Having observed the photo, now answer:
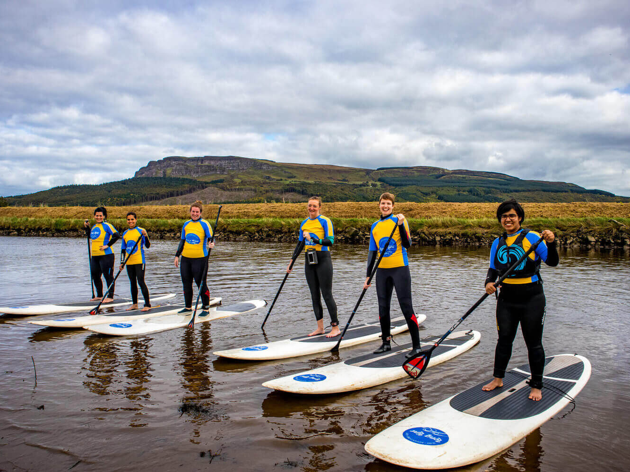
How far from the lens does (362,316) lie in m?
9.39

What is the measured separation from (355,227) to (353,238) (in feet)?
4.04

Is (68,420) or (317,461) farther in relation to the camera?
(68,420)

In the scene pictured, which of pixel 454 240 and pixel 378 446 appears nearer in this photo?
pixel 378 446

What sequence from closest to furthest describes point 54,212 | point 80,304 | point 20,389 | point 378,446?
point 378,446 → point 20,389 → point 80,304 → point 54,212

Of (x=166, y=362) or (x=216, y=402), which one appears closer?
(x=216, y=402)

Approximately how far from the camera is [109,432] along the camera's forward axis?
4128mm

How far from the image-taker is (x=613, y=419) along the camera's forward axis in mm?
4376

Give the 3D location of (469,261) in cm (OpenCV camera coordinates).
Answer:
(792, 130, 2030)

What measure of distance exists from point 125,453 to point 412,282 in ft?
38.0

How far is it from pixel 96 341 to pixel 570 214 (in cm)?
3746

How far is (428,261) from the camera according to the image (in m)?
20.5

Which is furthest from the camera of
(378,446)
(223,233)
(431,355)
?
(223,233)

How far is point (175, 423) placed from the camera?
428cm

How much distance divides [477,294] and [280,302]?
5.70 metres

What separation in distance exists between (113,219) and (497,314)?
176ft

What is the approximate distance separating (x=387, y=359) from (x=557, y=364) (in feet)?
8.05

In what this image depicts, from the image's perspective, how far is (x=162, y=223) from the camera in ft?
149

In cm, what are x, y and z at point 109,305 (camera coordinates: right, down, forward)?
(-535, 181, 1067)

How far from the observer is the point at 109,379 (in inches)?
219

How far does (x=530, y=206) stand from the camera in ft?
143

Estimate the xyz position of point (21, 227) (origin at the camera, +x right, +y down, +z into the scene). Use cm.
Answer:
(-3488, -103, 4901)

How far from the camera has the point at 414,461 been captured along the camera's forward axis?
3406 millimetres
